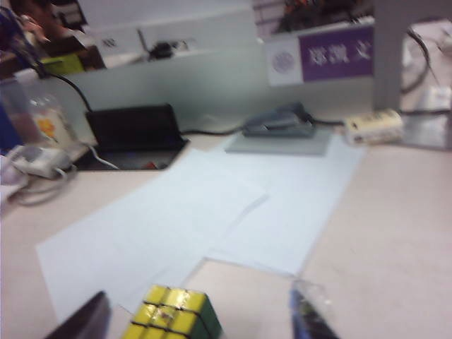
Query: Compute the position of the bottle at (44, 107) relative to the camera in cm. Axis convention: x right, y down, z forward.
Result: (-39.8, -13.1, 69.4)
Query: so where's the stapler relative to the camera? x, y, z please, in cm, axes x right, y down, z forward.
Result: (10.6, -8.3, 56.9)
